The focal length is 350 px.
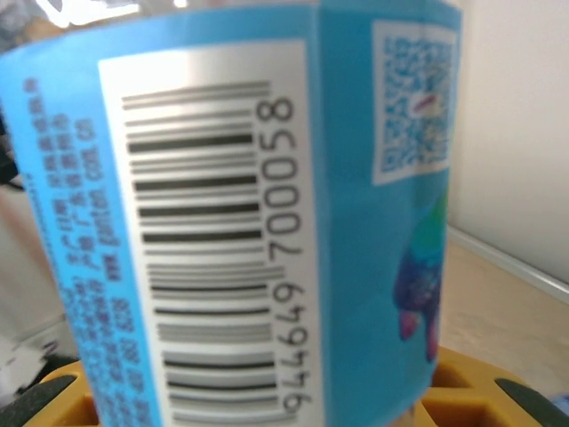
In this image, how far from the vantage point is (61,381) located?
6.2cm

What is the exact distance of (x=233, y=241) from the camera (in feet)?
0.16

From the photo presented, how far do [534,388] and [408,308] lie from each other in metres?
0.56

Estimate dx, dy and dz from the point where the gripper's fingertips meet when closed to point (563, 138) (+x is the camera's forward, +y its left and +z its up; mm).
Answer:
(458, -446, 150)

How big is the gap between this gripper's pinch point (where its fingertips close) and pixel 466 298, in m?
0.61

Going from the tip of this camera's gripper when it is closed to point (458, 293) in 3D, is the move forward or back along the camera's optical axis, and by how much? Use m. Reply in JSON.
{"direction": "forward", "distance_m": 0.524}

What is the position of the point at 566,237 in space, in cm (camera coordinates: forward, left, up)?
(61.6, -50.4, -4.7)

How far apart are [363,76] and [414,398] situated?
5.1 centimetres

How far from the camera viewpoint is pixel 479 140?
2.259 feet

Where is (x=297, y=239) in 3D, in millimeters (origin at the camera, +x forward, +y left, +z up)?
(50, -2, -4)

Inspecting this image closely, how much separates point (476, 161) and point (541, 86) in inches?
7.64

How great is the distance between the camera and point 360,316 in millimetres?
56

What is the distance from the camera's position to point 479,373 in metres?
0.07

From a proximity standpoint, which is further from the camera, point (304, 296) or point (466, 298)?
point (466, 298)

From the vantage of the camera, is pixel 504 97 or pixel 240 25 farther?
pixel 504 97

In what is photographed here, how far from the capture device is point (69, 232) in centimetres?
5.4

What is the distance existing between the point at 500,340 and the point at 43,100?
25.26 inches

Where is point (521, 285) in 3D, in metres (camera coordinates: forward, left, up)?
(0.602, -0.415, -0.128)

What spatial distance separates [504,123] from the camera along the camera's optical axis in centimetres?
62.6

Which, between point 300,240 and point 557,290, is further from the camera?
point 557,290

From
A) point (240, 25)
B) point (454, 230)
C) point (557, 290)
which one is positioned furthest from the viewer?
point (454, 230)

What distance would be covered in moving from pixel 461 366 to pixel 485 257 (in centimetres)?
70.4

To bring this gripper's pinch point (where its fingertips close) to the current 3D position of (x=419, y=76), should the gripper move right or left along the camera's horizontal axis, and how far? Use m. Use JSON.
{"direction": "right", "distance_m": 0.021}

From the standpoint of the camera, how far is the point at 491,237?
2.519 ft

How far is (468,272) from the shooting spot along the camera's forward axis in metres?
0.65

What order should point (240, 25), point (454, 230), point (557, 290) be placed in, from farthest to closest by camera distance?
1. point (454, 230)
2. point (557, 290)
3. point (240, 25)

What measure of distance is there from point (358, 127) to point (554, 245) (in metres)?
0.77
